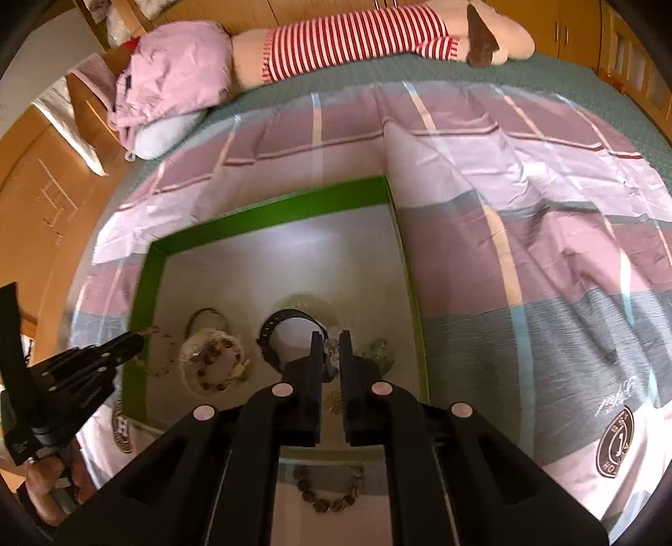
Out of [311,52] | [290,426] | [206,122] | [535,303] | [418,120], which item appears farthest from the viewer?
[206,122]

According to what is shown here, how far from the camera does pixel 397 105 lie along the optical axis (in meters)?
0.367

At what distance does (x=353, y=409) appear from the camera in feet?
0.234

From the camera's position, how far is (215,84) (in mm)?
459

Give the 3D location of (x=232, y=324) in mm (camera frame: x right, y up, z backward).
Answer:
(-106, -54, -255)

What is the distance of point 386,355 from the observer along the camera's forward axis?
192mm

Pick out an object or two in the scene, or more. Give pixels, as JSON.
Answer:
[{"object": "clear bracelet", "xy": [331, 350]}]

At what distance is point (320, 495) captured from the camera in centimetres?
15.9

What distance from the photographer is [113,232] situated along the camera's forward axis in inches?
17.85

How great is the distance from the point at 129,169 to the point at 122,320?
558mm

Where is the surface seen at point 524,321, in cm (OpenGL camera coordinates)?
(17.1, -4.2, -18.0)

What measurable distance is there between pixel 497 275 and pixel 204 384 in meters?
0.309

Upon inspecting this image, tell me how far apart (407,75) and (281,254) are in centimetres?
49.7

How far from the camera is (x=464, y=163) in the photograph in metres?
0.278

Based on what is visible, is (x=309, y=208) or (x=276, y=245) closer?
(x=309, y=208)

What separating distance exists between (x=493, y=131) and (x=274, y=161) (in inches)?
13.40

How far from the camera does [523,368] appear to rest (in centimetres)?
16.4

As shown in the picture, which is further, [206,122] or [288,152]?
[206,122]
